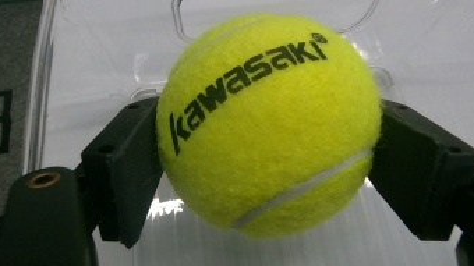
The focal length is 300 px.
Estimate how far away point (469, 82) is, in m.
0.179
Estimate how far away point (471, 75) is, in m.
0.181
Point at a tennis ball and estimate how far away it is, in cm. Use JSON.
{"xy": [269, 116], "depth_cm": 5.9}
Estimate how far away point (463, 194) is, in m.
0.075
